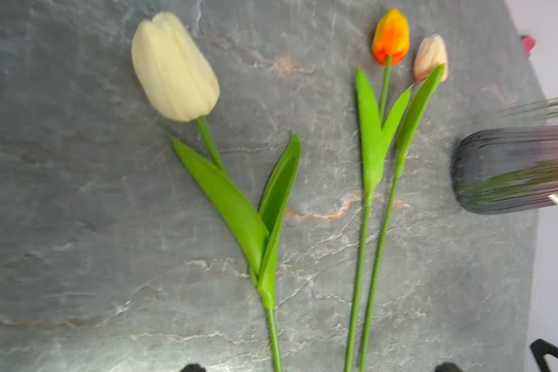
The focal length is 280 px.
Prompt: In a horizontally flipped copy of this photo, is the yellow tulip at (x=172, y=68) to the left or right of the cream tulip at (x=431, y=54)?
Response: right

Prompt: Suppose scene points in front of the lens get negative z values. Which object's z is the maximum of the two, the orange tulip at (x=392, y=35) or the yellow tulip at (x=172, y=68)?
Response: the yellow tulip

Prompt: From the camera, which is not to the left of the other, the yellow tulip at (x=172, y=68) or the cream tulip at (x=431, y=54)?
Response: the cream tulip

